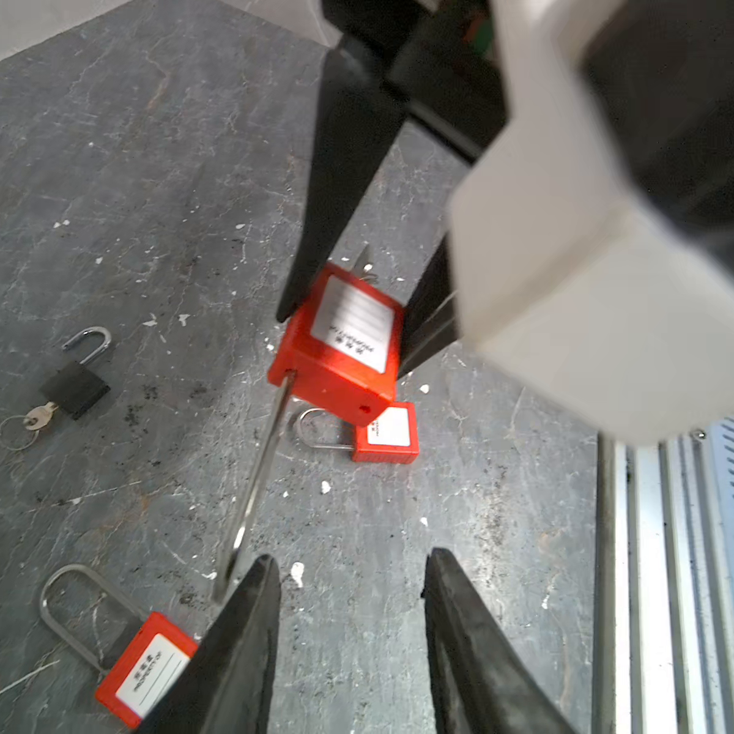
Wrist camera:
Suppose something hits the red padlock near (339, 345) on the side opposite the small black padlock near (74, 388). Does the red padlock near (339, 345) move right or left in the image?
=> left
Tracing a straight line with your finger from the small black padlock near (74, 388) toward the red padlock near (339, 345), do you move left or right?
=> right
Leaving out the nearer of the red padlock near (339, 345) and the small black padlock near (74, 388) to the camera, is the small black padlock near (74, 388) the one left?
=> yes
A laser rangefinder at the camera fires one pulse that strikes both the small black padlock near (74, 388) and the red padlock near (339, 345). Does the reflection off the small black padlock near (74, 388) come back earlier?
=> no
